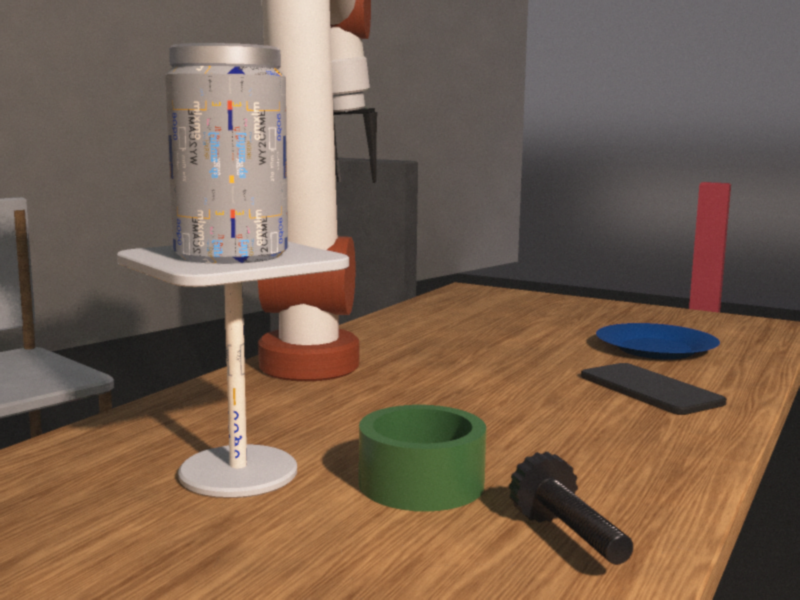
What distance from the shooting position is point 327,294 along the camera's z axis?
93.8 cm

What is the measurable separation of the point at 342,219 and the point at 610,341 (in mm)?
1297

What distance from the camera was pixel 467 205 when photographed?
6.001 metres

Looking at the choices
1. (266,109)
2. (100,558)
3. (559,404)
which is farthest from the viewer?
(559,404)

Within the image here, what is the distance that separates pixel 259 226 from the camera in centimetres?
62.6

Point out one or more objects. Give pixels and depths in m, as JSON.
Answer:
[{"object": "jar", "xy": [227, 152], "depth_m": 0.606}]

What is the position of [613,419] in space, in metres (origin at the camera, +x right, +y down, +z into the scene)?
(0.201, 0.113, 0.843)

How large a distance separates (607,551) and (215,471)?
0.309 m

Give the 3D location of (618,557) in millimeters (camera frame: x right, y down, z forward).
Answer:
(133, 156, 542)

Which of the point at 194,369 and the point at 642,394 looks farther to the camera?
the point at 194,369

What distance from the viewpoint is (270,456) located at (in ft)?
2.371

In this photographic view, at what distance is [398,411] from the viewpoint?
0.715 meters

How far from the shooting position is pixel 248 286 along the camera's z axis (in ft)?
15.599

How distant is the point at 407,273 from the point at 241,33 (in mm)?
2703

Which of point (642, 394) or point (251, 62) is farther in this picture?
point (642, 394)

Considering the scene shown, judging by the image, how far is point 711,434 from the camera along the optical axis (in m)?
0.807

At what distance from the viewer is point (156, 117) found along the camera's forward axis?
420.5 centimetres

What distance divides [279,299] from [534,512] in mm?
418
